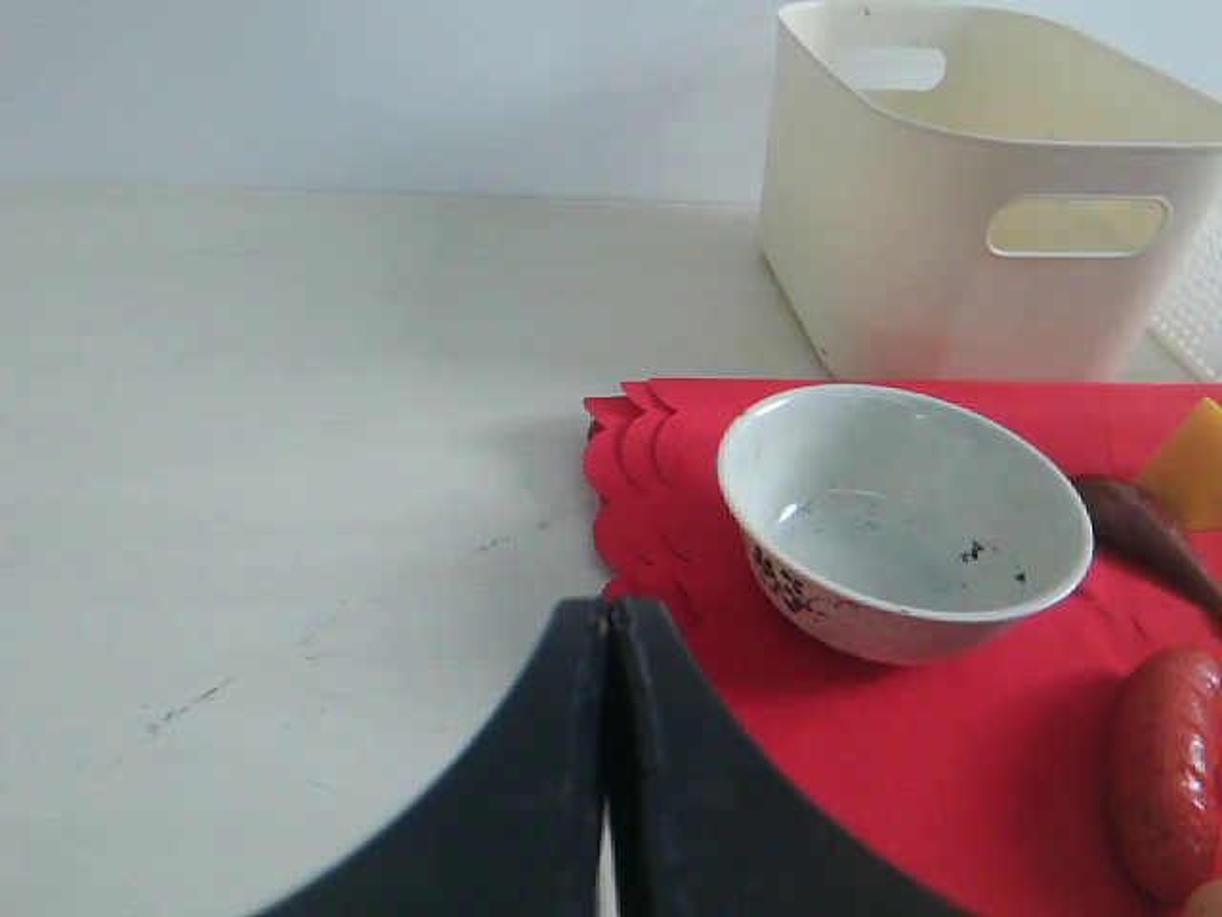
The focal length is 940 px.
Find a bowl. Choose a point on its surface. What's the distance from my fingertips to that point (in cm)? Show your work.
Where the fingertips would meet: pixel (620, 666), depth ~ 12.0 cm
Bowl: pixel (905, 524), depth ~ 37.1 cm
Forward = object depth - fingertip depth = 37.1 - 12.0 = 25.1 cm
Right of the fingertips ~ 11.6 cm
Down from the fingertips ~ 1.1 cm
Distance = sqrt(forward**2 + right**2 + down**2) = sqrt(25.1**2 + 11.6**2 + 1.1**2) = 27.7 cm
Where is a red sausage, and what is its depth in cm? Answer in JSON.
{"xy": [1165, 746], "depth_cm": 27.5}
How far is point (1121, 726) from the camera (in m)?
0.29
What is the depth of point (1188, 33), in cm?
62.1
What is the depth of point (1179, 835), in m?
0.26
